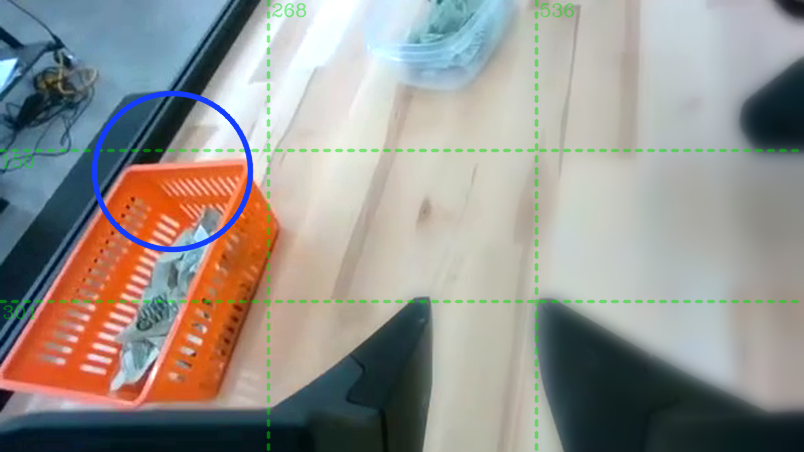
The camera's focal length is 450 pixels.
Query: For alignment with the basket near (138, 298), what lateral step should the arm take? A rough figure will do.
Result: 22cm to the left
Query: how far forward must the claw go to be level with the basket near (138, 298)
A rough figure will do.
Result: 18cm
